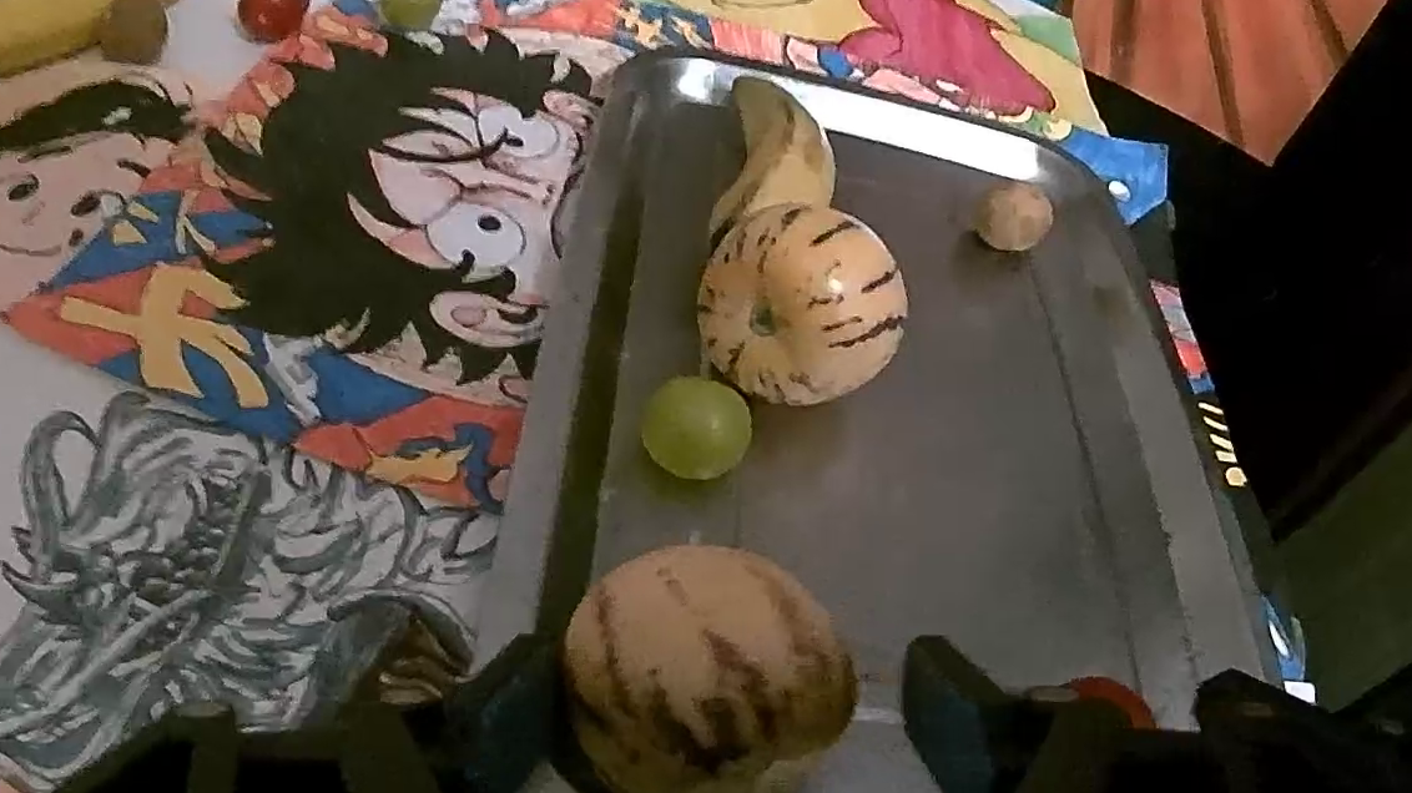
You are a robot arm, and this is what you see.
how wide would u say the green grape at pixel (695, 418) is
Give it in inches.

roughly 1.0 in

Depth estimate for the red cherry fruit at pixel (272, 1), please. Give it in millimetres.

Looks like 281 mm.

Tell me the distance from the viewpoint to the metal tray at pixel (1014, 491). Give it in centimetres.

I'd estimate 25.0 cm.

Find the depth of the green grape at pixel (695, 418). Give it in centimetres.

21.1 cm or so.

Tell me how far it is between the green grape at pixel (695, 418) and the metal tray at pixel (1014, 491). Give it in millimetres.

That's roughly 98 mm.

